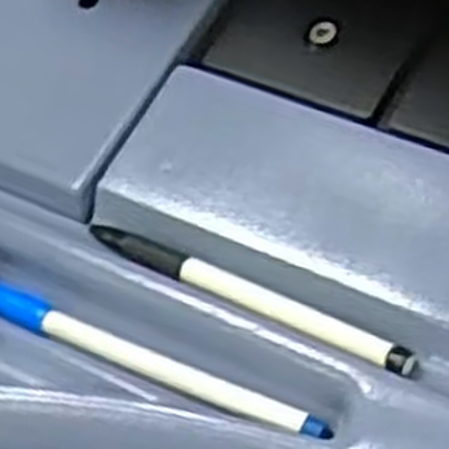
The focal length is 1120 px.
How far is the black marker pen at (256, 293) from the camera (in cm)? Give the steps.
Edge pixels: (92, 229), (418, 368)
Real size across the line of sight ≈ 12.5 cm
Size in pixels = √((418 − 92)² + (368 − 229)²) = 354 px
Depth = focal length × real size ÷ size in pixels = 1120 × 12.5 ÷ 354 = 39.5 cm
